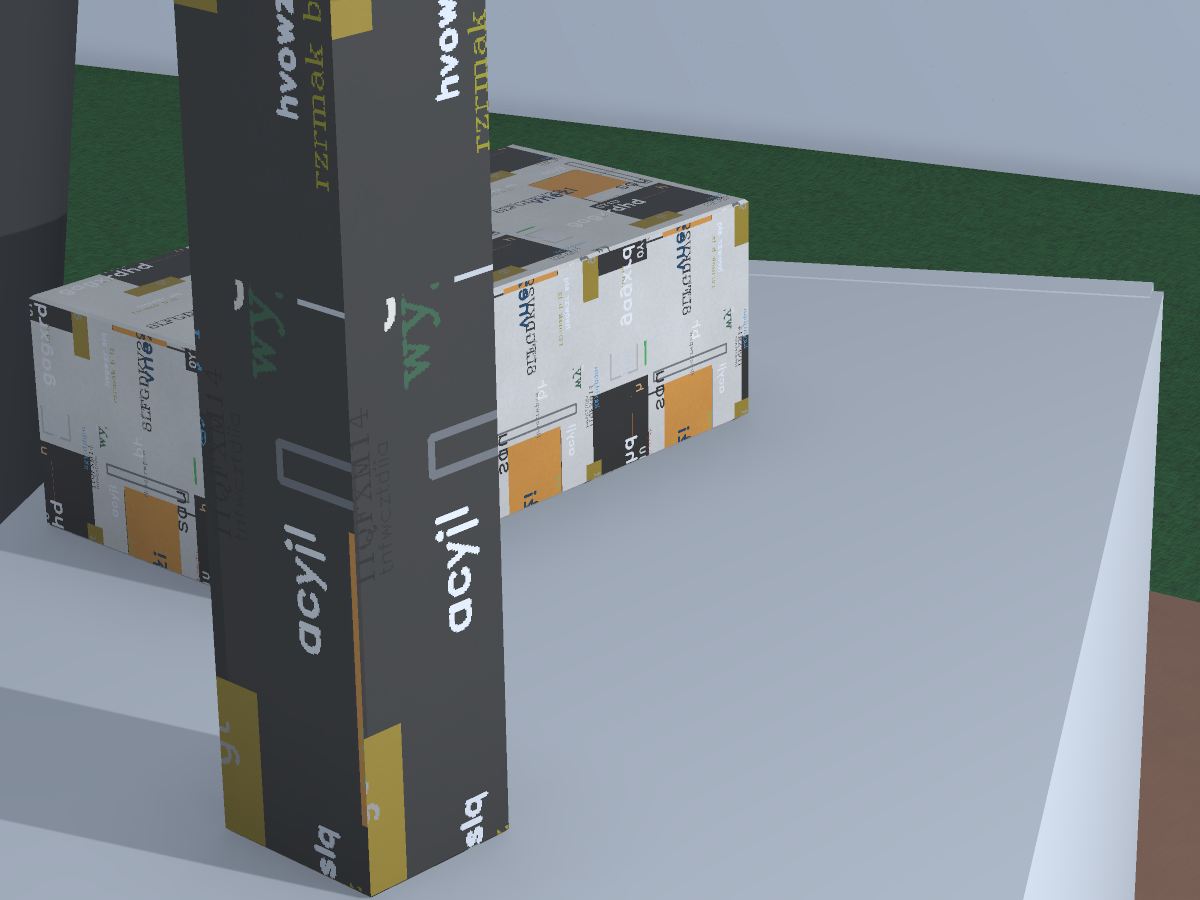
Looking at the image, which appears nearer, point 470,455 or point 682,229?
point 470,455

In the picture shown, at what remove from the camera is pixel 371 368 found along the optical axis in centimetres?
62.4

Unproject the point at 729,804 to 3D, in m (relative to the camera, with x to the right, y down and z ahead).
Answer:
(0.027, 0.074, 0.696)

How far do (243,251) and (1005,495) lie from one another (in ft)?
0.94

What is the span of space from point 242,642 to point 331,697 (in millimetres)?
26

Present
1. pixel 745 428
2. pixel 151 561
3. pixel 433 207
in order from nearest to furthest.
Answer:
pixel 433 207, pixel 151 561, pixel 745 428

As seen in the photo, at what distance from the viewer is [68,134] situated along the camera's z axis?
3.284ft

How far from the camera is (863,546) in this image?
0.82 metres

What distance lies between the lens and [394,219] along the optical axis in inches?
24.38

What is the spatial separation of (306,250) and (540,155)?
31.9 centimetres

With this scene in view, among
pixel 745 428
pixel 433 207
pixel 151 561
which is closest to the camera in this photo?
pixel 433 207

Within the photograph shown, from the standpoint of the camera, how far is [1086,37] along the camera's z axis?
14.702 ft

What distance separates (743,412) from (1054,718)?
0.20m

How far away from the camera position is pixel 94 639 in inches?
30.68

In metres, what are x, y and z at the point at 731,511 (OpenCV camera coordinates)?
(0.033, 0.016, 0.847)

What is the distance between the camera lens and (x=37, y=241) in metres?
0.99

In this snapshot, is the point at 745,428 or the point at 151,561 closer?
the point at 151,561

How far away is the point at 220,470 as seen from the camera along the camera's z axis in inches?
25.80

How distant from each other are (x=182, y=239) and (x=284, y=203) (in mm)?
3789

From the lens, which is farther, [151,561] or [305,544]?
[151,561]

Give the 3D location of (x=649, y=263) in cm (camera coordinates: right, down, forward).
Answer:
(1.3, -4.8, 86.4)

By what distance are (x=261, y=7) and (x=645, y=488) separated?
11.03 inches

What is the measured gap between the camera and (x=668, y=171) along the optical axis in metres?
4.63
